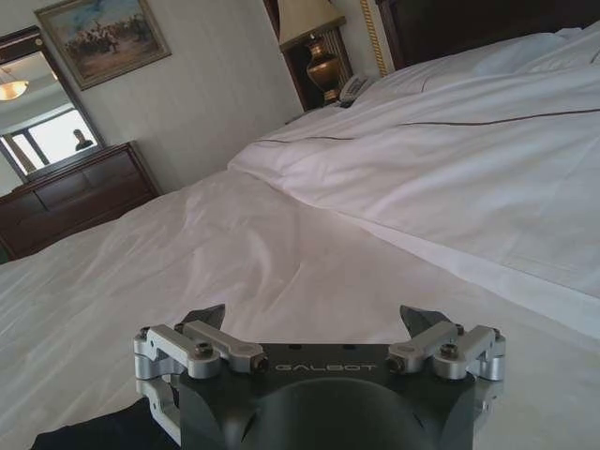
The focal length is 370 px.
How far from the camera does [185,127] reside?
10.464ft

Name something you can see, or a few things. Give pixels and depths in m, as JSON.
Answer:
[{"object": "shirt", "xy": [95, 433], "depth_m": 0.356}]

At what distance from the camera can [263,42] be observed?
3.22 meters

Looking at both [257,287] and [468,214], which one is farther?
[257,287]

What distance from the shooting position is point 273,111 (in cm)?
339.0

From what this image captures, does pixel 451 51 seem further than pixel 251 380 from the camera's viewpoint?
Yes

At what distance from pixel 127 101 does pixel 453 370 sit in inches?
133.57

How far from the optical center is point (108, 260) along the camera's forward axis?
909mm

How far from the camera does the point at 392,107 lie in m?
0.72

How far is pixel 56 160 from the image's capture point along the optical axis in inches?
114.89

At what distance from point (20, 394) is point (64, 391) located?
0.258 ft

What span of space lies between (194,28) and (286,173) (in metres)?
2.71

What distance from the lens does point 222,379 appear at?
12.1cm

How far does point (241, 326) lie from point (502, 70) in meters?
1.02

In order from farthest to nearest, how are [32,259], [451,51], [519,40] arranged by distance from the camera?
[451,51] → [32,259] → [519,40]

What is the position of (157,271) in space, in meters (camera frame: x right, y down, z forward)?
(-0.266, 0.085, 0.706)

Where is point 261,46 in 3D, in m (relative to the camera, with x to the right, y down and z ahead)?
(-0.312, -1.592, 3.219)

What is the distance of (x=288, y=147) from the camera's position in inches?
37.12
